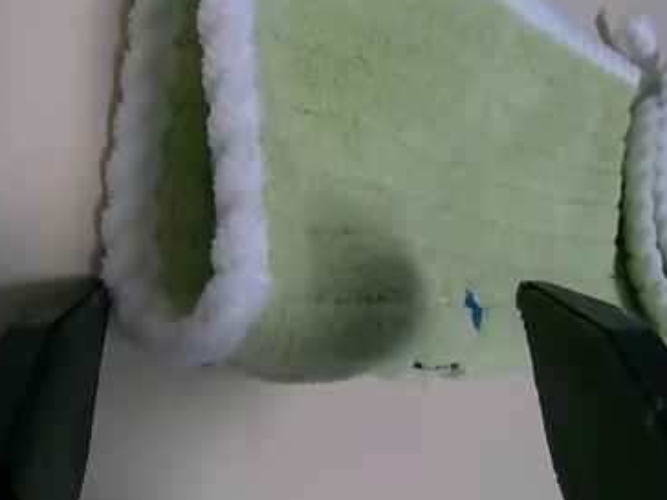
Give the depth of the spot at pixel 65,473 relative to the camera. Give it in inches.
~3.5 in
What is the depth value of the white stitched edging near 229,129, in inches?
~4.2 in
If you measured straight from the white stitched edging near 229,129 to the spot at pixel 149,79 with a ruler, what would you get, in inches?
~0.9 in
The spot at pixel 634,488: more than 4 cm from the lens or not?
Yep
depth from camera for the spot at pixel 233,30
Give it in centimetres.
~10.8 cm
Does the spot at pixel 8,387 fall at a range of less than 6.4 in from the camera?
Yep
